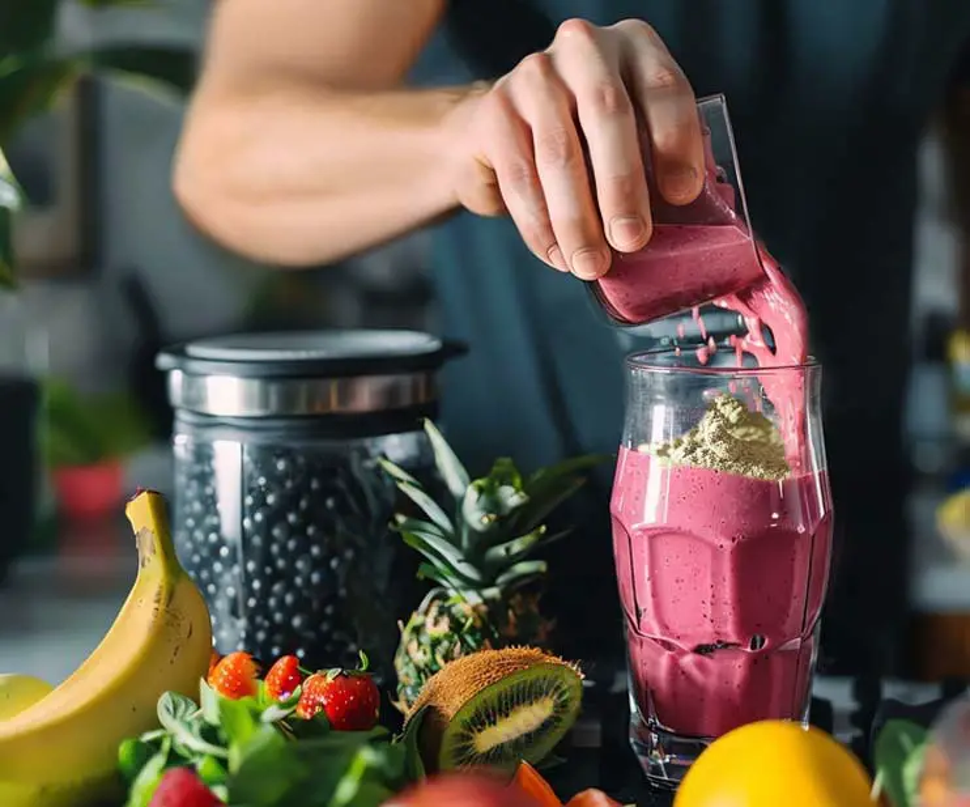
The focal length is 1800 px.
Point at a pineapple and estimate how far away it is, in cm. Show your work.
Pixel: (476, 559)
Edges: (403, 710), (513, 464)
Size in pixels = sqrt((513 - 403)^2 + (710 - 464)^2) = 269 px
Real size: about 11.0 cm
Depth = focal length * real size / size in pixels = 1800 * 11.0 / 269 = 73.6 cm
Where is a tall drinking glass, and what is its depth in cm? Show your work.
Pixel: (717, 549)
Edges: (673, 785), (724, 353)
Size in pixels = sqrt((724 - 673)^2 + (785 - 353)^2) = 435 px
Real size: about 16.3 cm
Depth = focal length * real size / size in pixels = 1800 * 16.3 / 435 = 67.4 cm
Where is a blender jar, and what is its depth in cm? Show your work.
Pixel: (301, 485)
Edges: (301, 334), (301, 661)
Size in pixels = 661 - 334 = 327 px
Real size: about 13.9 cm
Depth = focal length * real size / size in pixels = 1800 * 13.9 / 327 = 76.5 cm
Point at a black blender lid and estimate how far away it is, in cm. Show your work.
Pixel: (310, 355)
Edges: (156, 360), (462, 349)
Size in pixels = sqrt((462 - 156)^2 + (360 - 349)^2) = 306 px
Real size: about 13.4 cm
Depth = focal length * real size / size in pixels = 1800 * 13.4 / 306 = 78.8 cm
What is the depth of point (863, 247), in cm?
91.8
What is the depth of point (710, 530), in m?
0.660
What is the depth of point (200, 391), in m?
0.770
